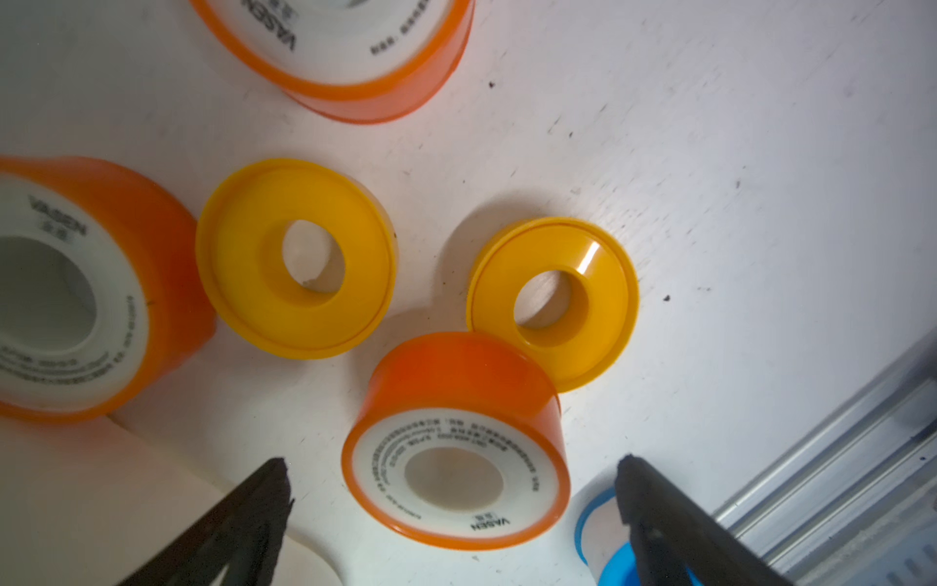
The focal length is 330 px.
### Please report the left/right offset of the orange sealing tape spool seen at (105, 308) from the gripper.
left by 10.1 centimeters

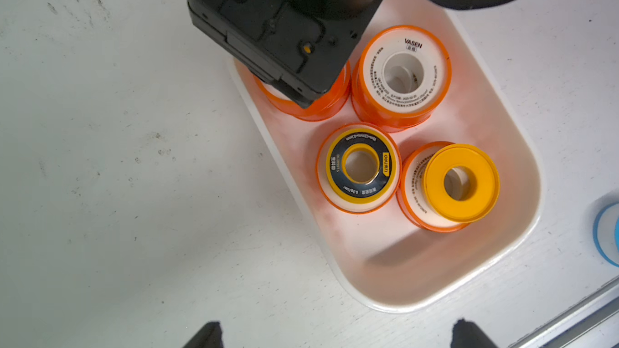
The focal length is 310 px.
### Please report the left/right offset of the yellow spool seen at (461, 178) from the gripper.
right by 9.0 centimeters

